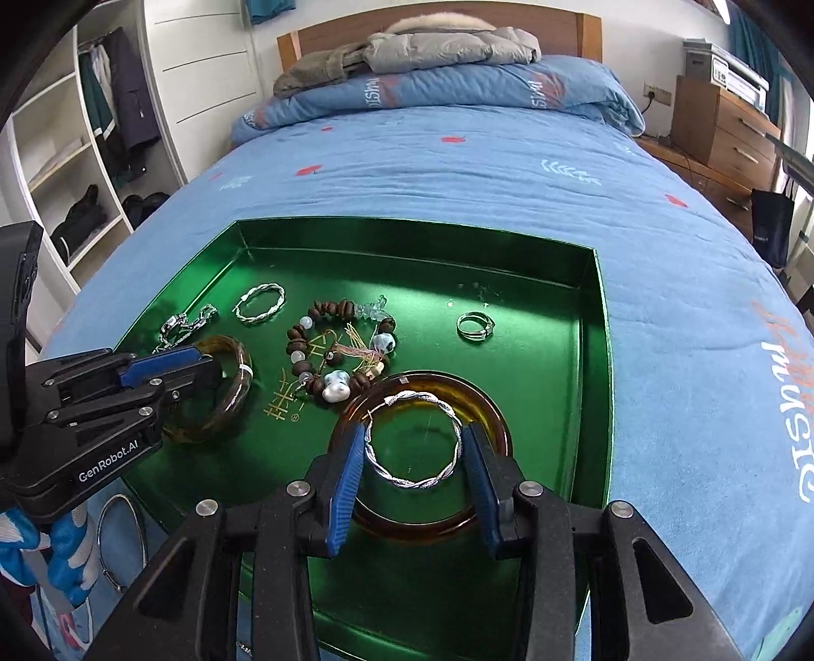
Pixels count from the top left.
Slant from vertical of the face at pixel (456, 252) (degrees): 7
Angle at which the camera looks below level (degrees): 47
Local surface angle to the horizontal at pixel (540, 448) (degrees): 1
